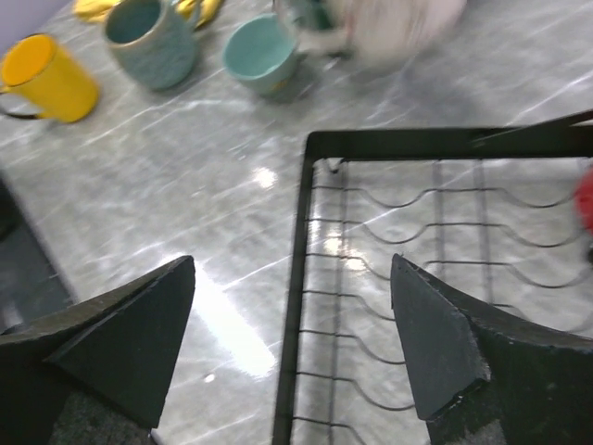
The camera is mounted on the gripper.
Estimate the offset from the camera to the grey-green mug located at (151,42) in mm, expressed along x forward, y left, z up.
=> [435, 184, 215]
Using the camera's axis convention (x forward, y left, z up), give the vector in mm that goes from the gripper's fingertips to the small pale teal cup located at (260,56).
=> [310, 49, 227]
